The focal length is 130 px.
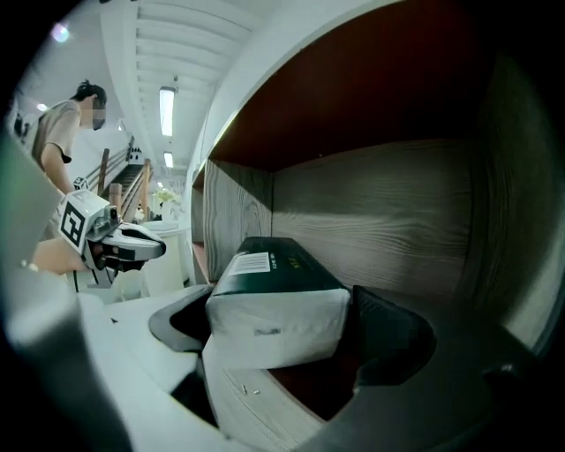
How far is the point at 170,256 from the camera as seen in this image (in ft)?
2.609

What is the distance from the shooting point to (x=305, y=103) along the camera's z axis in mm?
82

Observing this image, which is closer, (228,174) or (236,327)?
(236,327)

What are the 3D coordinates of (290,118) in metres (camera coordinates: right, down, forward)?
(0.007, -0.097, 0.104)

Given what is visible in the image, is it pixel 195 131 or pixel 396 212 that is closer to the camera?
pixel 396 212

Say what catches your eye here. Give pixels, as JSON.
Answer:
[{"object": "pack", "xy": [275, 288]}]

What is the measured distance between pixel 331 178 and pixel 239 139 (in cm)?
13.0

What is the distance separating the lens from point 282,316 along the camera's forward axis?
0.072 metres

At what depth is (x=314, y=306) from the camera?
74 mm

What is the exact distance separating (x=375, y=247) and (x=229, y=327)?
16.1cm

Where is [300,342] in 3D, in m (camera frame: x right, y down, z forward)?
(0.012, 0.077, 0.069)

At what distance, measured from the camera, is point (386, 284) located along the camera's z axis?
0.123 m

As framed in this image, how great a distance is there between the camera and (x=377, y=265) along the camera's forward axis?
0.433 ft

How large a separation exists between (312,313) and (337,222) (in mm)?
127

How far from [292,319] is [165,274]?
3.794 ft

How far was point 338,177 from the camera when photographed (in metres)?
0.166

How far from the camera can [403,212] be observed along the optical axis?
0.110 metres

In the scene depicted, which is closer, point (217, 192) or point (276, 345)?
point (276, 345)
